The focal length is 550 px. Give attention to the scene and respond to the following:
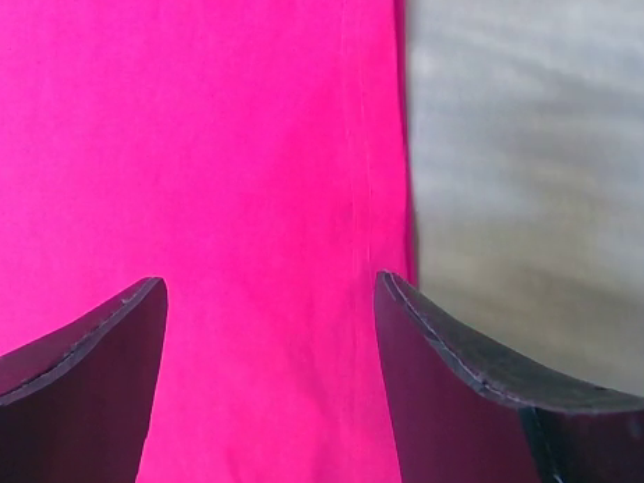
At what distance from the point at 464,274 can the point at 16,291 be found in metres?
0.239

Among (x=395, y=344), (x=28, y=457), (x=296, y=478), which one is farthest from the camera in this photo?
(x=296, y=478)

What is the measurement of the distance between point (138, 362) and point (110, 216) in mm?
164

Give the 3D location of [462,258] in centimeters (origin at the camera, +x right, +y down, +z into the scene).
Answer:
(5.2, 0.6, 20.8)

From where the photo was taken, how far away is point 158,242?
10.13 inches

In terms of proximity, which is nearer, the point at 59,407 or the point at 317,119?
the point at 59,407

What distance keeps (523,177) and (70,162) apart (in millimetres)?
213

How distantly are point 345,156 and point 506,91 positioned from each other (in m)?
0.064

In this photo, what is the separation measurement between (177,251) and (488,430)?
20.6cm

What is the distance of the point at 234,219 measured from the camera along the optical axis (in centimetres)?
24.0

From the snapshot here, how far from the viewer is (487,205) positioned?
0.203 m

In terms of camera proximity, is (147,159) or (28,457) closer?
(28,457)

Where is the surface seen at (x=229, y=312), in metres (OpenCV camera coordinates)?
(-0.042, 0.032, 0.247)

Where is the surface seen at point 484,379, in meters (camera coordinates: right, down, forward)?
(0.023, 0.019, 0.080)

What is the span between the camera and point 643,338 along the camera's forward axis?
19.0 centimetres

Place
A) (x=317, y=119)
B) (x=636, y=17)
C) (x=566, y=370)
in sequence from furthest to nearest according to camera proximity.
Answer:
(x=317, y=119)
(x=566, y=370)
(x=636, y=17)

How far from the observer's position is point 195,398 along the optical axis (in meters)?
0.259

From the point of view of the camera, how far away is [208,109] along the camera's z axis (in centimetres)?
23.9

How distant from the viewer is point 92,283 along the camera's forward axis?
0.898 feet

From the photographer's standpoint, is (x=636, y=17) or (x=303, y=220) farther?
(x=303, y=220)

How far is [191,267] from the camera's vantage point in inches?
9.93

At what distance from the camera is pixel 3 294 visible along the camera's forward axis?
0.981ft

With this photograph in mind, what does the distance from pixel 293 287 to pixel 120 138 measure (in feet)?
0.369
